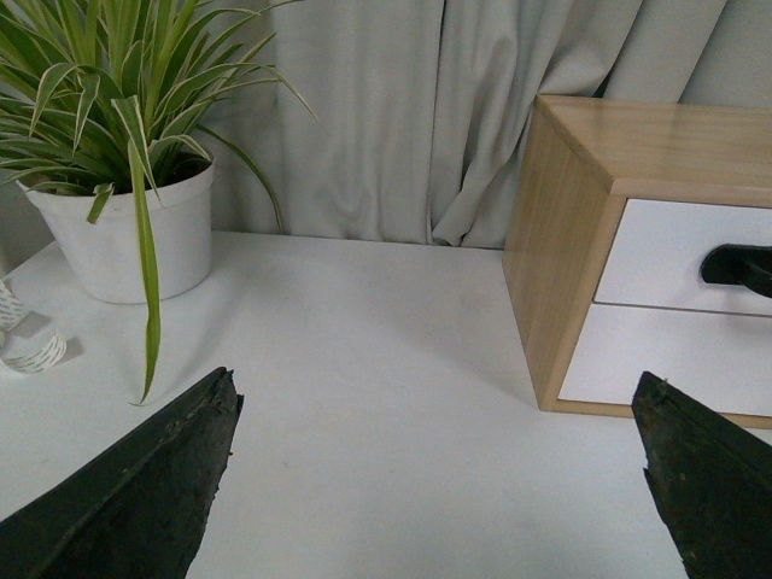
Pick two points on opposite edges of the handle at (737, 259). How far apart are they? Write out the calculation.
Actual span ≈ 2.7 cm
Opposite edges: (735, 285), (739, 245)
Span in the image = √((739 - 735)² + (285 - 245)²) = 40 px
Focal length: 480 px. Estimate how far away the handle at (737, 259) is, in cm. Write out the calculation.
Distance from the camera = focal length · actual span / span in the image = 480 · 2.7 / 40 = 32.4 cm
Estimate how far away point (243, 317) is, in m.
0.502
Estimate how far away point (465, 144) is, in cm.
54.0
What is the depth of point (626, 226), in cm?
30.8
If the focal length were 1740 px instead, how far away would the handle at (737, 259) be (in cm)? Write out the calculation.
Distance from the camera = focal length · actual span / span in the image = 1740 · 2.7 / 40 = 117.5 cm
